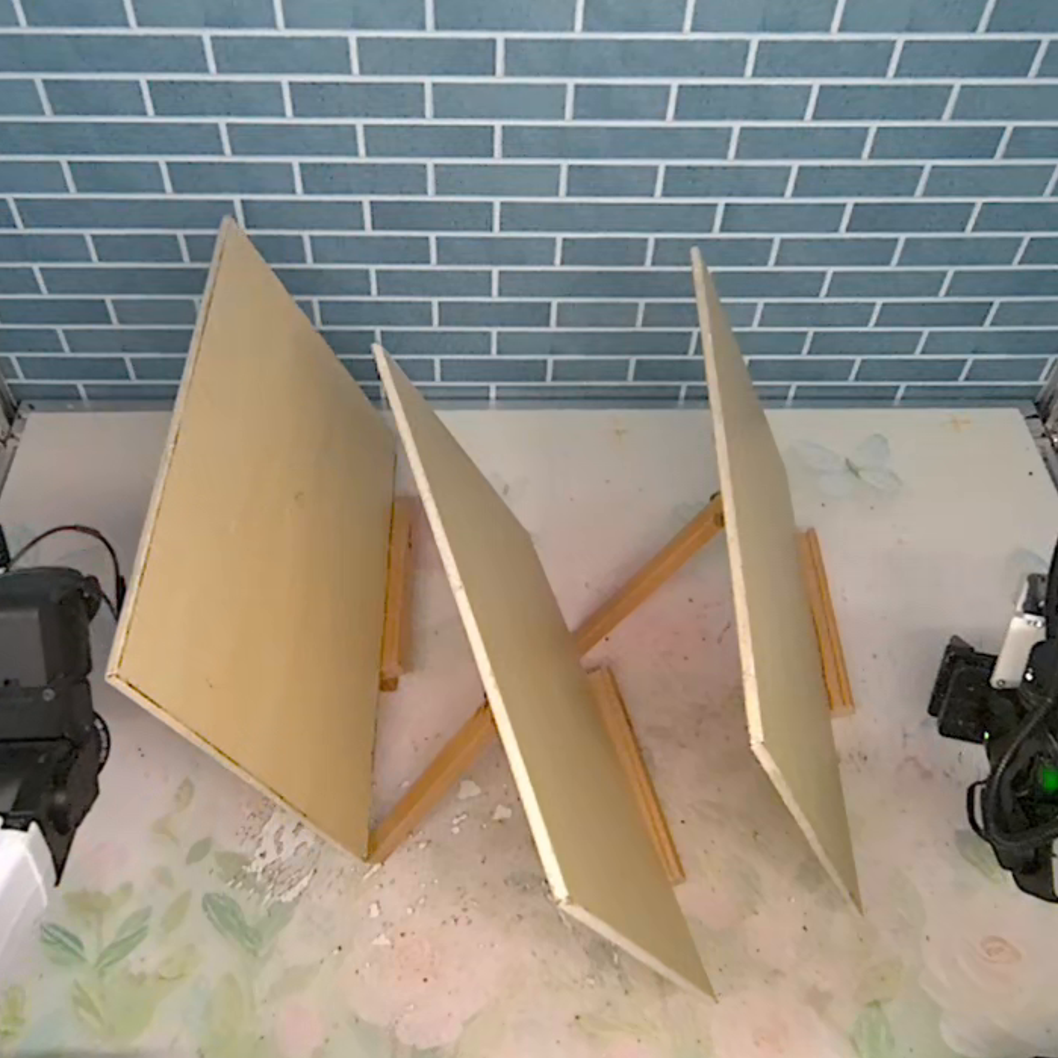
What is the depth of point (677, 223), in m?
1.082
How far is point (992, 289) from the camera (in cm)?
116.9
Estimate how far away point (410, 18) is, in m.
0.925
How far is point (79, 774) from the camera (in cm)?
59.3
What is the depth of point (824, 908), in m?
0.886
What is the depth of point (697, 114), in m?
0.999
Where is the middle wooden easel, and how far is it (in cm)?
(391, 665), 96.6 cm
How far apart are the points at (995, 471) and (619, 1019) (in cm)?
70.9
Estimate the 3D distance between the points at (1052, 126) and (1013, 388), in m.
0.339
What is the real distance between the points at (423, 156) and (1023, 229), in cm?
59.3
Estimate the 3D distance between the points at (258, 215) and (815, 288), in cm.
56.7
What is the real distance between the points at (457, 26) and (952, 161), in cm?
47.4
